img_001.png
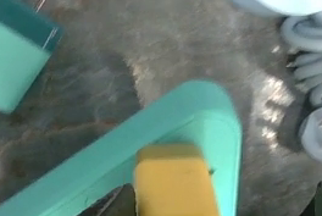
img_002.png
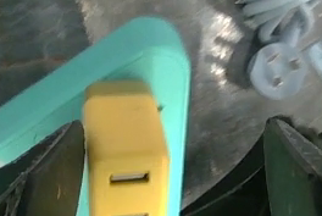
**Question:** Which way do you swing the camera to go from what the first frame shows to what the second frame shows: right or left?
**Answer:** right

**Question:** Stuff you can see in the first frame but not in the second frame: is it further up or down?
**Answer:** up

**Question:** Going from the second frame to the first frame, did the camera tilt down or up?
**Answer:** up

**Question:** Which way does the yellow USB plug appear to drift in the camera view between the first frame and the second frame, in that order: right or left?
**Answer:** left

